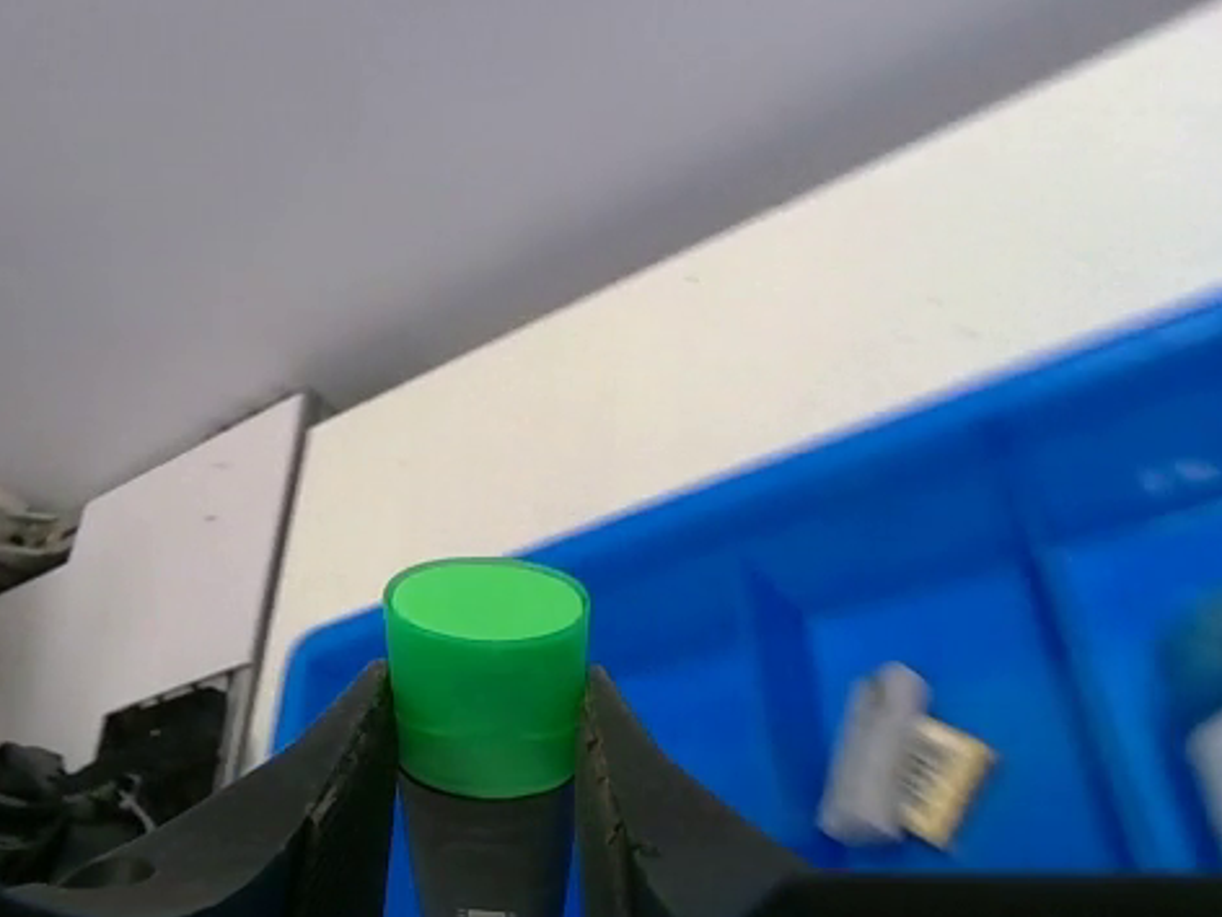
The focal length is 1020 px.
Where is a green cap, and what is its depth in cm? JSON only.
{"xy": [485, 633], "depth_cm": 12.3}
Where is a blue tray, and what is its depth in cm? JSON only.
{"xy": [1008, 542], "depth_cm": 31.0}
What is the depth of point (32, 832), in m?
0.415
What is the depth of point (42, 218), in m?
0.542
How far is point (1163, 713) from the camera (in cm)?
27.2
